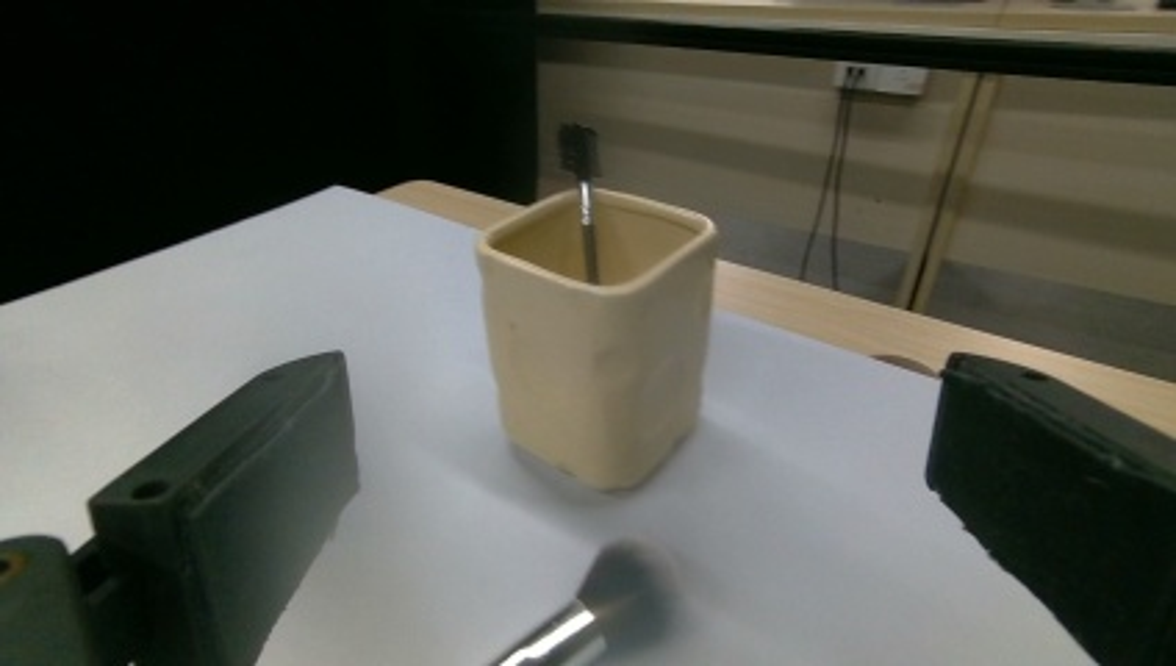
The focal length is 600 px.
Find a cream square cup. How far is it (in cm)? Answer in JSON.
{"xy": [597, 339], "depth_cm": 21.8}
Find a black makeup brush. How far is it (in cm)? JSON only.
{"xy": [578, 622], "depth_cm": 20.2}
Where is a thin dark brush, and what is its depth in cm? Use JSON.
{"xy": [583, 206], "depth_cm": 28.3}
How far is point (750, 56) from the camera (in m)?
1.345
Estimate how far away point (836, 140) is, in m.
1.328
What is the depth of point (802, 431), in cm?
29.9
